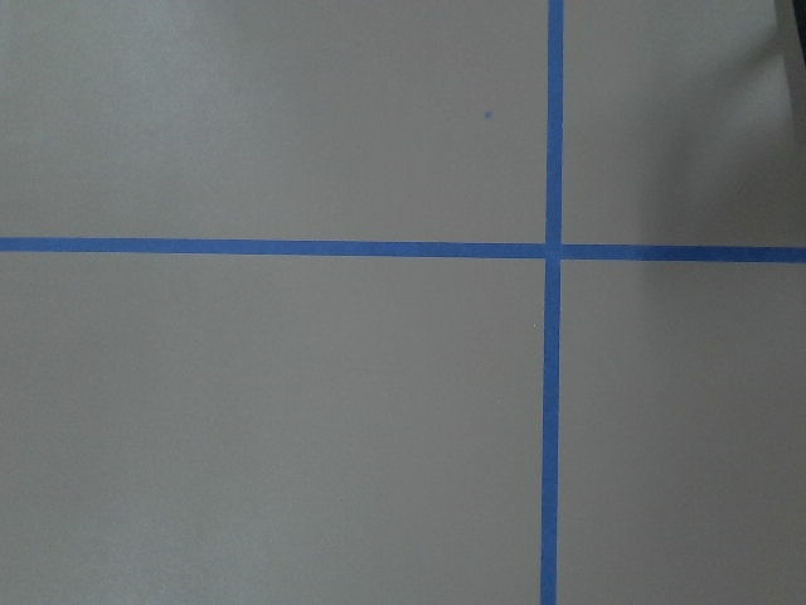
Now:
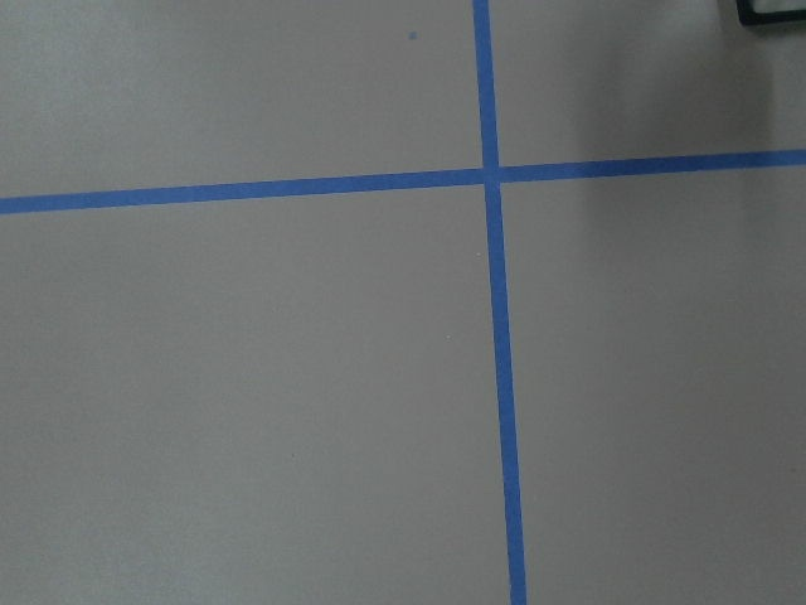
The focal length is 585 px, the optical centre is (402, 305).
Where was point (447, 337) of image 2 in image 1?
[498, 402]
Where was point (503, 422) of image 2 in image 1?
[545, 491]
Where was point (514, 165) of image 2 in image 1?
[575, 243]
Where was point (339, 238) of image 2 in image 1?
[402, 299]
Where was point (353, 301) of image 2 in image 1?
[410, 360]
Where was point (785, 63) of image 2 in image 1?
out of view
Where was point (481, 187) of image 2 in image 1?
[542, 261]
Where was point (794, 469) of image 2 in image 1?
out of view
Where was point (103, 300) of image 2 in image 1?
[182, 338]
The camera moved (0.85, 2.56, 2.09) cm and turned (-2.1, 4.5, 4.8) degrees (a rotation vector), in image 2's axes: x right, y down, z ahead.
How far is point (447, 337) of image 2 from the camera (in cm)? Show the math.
In image 1: (498, 402)
Lens distortion: small
With the camera's turn undone = (498, 402) rotated by (2.1, -4.5, -4.8) degrees = (458, 373)
Shift in y = 373 - 337 = 36 px
Pixels from centre = 373 - 305 = 68 px
Depth = (focal length · move down - pixels from centre · move ahead) / shift = (585 · 2.56 - 68 · 2.09) / 36 = (1497.6 - 142.12) / 36 = 1355.48 / 36 = 37.7 cm
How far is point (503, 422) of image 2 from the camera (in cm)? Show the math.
In image 1: (545, 491)
Lens distortion: small
With the camera's turn undone = (545, 491) rotated by (2.1, -4.5, -4.8) degrees = (510, 454)
Shift in y = 454 - 422 = 32 px
Pixels from centre = 454 - 305 = 149 px
Depth = (focal length · move down - pixels from centre · move ahead) / shift = (585 · 2.56 - 149 · 2.09) / 32 = (1497.6 - 311.41) / 32 = 1186.19 / 32 = 37.1 cm
